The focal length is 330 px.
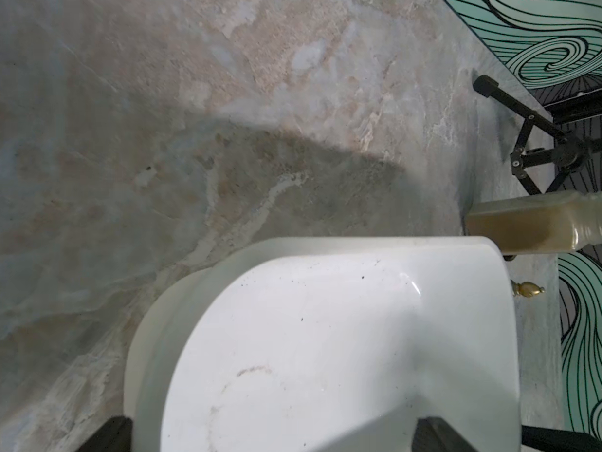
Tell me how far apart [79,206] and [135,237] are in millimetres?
23

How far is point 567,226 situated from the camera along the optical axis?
0.282 m

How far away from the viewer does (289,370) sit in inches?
6.97

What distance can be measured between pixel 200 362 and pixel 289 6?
199 mm

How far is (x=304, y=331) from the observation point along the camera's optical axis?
0.186m

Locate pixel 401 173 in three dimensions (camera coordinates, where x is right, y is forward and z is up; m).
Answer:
(0.080, 0.277, 0.039)

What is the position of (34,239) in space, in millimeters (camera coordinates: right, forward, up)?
(-96, 110, -5)

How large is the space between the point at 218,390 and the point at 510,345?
0.643 ft

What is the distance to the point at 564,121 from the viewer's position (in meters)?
0.647

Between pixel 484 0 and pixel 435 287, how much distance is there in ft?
1.109

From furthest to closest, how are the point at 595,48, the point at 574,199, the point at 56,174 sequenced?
the point at 595,48 → the point at 574,199 → the point at 56,174

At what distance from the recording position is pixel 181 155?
15.1 cm

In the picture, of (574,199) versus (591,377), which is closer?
(574,199)

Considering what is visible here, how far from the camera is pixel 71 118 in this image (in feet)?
0.402

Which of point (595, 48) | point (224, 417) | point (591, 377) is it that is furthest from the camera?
point (591, 377)

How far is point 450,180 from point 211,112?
0.253 m

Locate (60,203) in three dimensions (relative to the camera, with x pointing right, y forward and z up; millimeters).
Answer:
(-91, 117, 8)

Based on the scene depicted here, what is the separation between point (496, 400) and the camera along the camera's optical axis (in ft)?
0.759

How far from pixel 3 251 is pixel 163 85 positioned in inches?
3.54

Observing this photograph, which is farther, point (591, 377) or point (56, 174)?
point (591, 377)

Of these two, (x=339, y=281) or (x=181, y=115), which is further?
(x=339, y=281)

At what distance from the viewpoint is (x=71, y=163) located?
4.75 inches

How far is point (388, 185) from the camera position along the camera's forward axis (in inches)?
10.38
